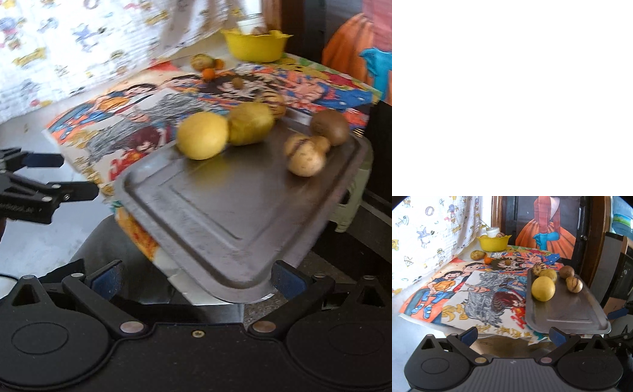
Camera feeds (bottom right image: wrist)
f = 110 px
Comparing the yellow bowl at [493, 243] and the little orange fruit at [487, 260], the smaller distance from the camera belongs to the little orange fruit.
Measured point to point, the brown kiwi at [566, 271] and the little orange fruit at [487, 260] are 0.317 metres apart.
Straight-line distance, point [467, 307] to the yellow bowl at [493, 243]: 0.488 metres.
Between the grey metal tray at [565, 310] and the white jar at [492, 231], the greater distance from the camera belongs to the white jar.
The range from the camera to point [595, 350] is 0.058 metres.
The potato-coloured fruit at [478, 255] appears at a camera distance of 0.472 metres.
